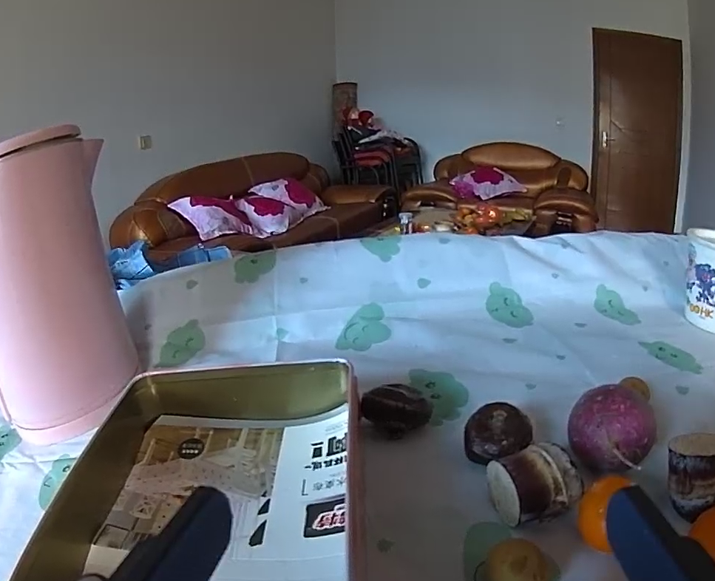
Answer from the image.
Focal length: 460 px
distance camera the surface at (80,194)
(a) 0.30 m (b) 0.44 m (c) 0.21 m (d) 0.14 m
(a)
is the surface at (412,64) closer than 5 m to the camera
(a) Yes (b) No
(a)
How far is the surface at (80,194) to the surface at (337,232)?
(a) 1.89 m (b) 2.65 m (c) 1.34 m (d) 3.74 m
(b)
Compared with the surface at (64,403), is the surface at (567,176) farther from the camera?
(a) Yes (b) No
(a)
